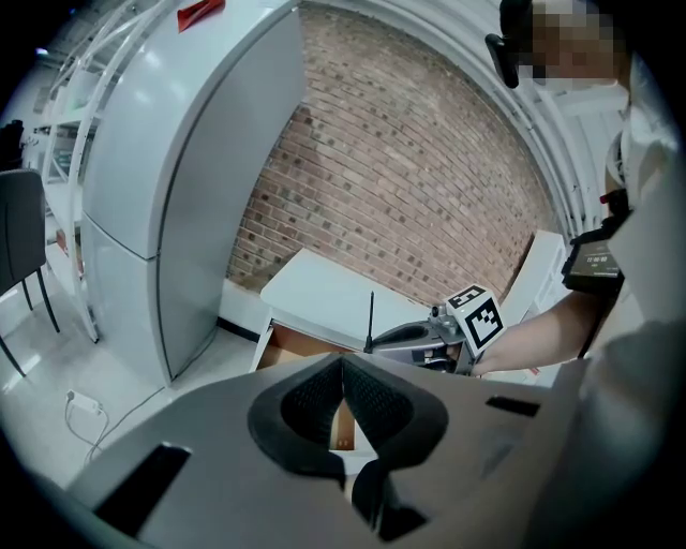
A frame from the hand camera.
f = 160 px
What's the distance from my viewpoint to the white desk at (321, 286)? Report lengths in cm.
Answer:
53.7
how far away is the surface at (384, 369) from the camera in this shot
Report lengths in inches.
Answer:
3.1
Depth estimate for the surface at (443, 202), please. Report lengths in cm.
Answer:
88.8
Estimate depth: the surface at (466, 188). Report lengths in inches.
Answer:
34.2
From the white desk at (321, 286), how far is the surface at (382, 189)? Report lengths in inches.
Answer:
26.3
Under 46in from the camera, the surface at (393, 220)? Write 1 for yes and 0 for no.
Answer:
1
